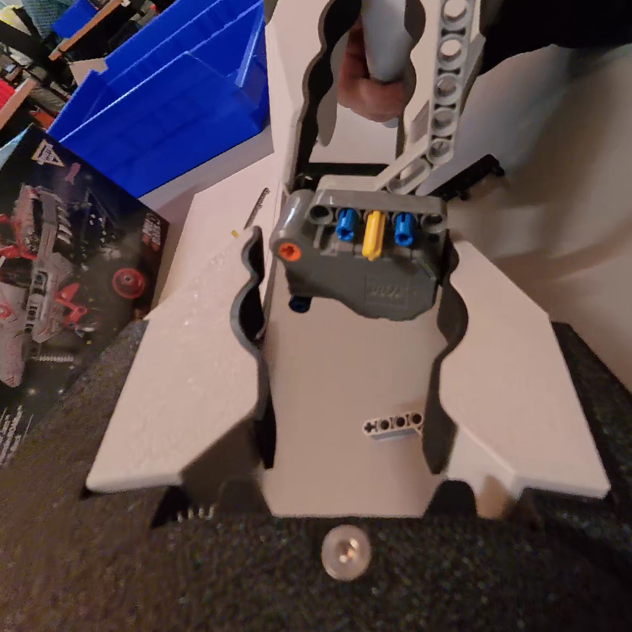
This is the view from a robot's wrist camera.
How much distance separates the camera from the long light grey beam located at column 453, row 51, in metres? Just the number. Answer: 0.085
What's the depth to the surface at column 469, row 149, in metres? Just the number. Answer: 0.245
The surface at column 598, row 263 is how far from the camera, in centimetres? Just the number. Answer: 17.2
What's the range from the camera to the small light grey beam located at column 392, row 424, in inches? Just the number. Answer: 7.6
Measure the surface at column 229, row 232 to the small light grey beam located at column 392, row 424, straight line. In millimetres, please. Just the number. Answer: 237
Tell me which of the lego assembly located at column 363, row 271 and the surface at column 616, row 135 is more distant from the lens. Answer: surface at column 616, row 135
